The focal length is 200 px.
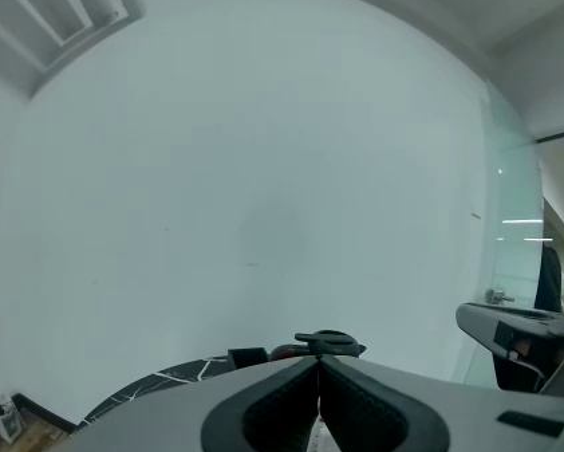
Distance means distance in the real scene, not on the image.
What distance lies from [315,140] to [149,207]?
590 millimetres

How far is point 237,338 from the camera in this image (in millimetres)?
607

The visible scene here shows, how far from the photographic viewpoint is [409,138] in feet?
2.42

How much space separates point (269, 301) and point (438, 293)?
744mm

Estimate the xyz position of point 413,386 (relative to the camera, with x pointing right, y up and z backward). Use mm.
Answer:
(49, -62, -53)

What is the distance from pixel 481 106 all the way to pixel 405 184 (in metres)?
0.99

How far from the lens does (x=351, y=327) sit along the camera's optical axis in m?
0.65

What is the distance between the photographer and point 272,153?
2.198ft

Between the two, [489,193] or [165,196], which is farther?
[489,193]

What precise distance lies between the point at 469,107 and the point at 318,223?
120.9cm

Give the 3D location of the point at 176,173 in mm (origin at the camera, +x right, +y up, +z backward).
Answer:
(-341, 171, -634)

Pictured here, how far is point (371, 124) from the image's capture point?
721 mm

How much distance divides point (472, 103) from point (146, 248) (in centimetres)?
177.7

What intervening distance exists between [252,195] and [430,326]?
3.068 feet

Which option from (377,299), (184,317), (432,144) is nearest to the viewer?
(184,317)

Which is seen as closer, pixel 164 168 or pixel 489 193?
pixel 164 168

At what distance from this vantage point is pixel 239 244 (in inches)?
25.08

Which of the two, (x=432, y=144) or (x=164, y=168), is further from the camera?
(x=432, y=144)

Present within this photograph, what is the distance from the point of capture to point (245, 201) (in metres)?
0.65

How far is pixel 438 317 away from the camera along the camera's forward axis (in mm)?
693

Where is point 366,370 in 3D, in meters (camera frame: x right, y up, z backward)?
(0.037, -0.066, -0.072)

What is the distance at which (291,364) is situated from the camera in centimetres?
8.9

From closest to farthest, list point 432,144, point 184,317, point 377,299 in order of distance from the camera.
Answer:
point 184,317, point 377,299, point 432,144
